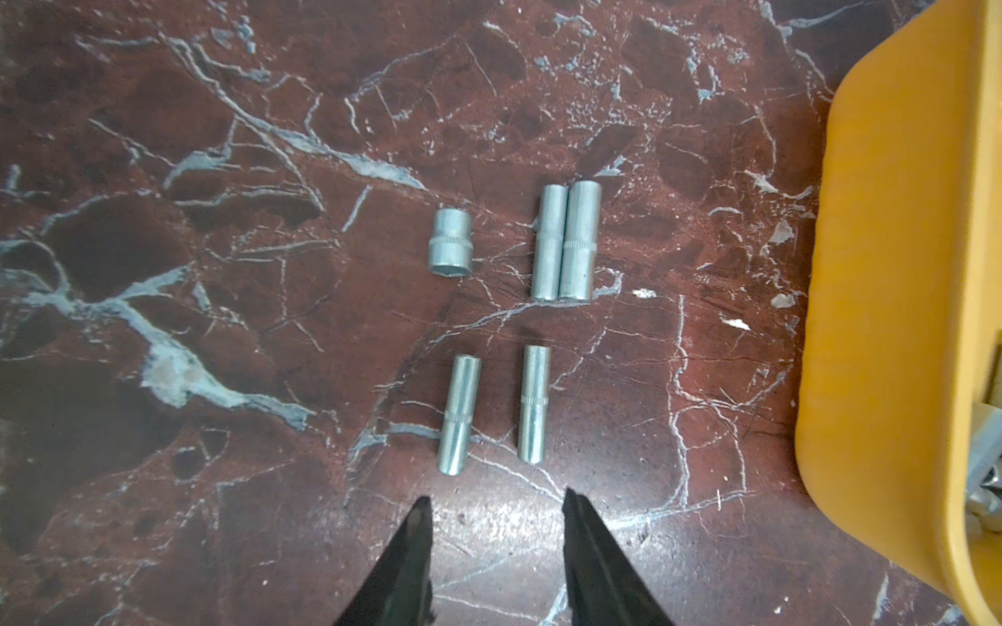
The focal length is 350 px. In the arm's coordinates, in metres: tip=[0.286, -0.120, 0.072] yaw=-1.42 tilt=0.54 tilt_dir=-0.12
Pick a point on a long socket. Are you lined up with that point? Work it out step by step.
Long socket: at (457, 424)
Going straight down, the gripper lands at: (478, 441)
Offset right in the image: about -0.010 m
Offset up in the image: about 0.010 m
Image right, in the arm's axes = (cos(yaw), sin(yaw)) = (cos(-1.42), sin(-1.42)) = (0.150, -0.989)
Image up, in the arm's axes = (-sin(yaw), cos(yaw)) = (0.989, 0.150)
Move = offset right * image right + offset up * image up = -0.010 * (0.150, -0.989) + 0.010 * (0.989, 0.150) = (0.008, 0.011) m
Target = tip + move = (0.286, -0.120) + (0.008, 0.011) = (0.294, -0.109) m
Distance to move = sqrt(0.008^2 + 0.011^2) = 0.014 m
Lined up (within 0.02 m)? 0.014 < 0.02, so yes
